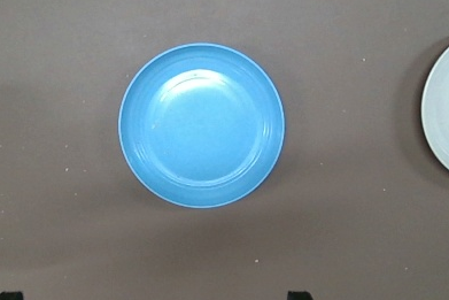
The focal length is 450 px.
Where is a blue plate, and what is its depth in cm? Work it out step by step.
Location: (200, 122)
Edge pixels: (118, 125), (284, 125)
Apparent size = 284 − 118 = 166 px
Physical size ≈ 20.0 cm
Depth = focal length × physical size ÷ apparent size = 450 × 20.0 ÷ 166 = 54.2 cm
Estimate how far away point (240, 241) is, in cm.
57.2
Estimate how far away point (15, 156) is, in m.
0.569
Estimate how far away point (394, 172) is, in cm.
55.7
